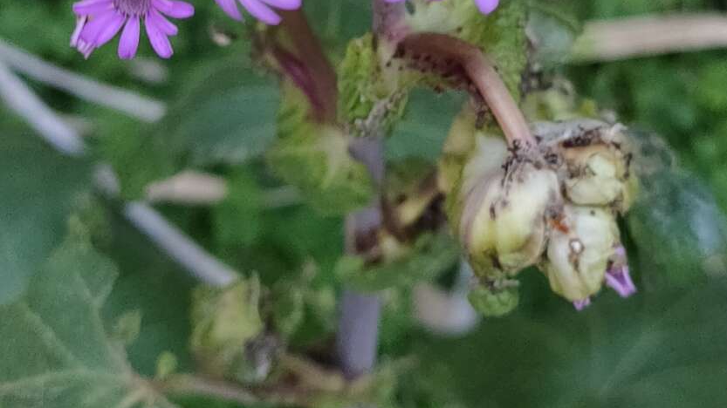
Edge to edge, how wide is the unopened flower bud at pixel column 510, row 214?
Roughly 15 millimetres
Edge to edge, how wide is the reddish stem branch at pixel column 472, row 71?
Roughly 5 millimetres
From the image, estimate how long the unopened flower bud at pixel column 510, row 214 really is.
Roughly 21 millimetres
